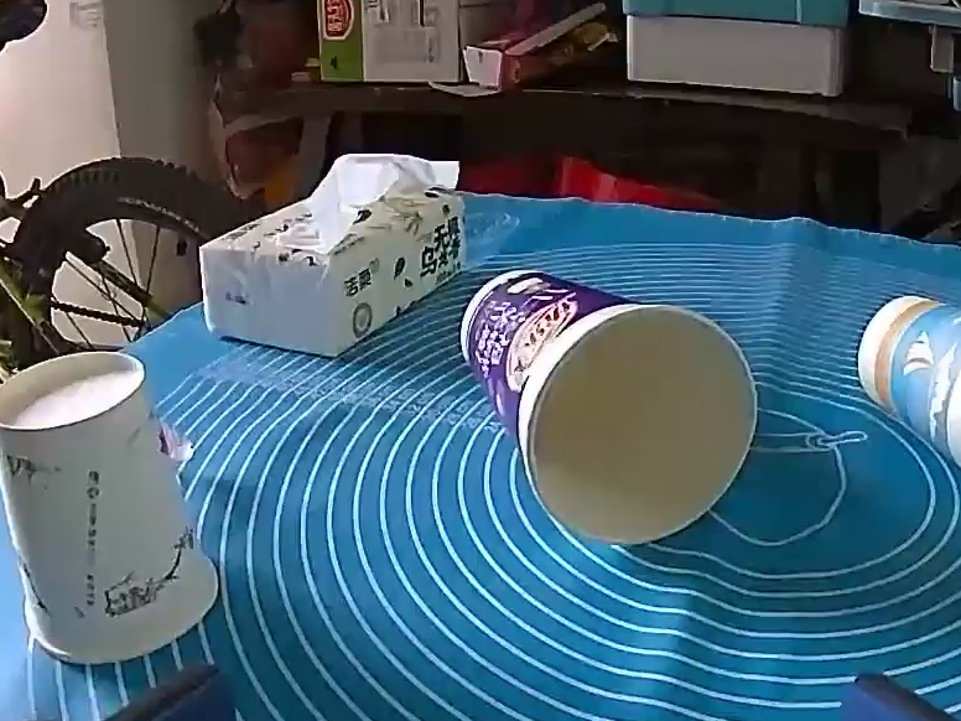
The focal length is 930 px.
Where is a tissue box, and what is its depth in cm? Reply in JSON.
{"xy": [339, 262], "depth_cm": 43.0}
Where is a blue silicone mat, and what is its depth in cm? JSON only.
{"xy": [668, 639], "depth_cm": 27.2}
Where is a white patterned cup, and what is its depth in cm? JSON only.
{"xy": [98, 509], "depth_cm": 24.3}
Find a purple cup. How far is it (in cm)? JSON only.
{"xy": [606, 404], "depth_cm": 28.8}
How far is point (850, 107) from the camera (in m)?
1.004
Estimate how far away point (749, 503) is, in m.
0.333
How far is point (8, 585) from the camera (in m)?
0.292
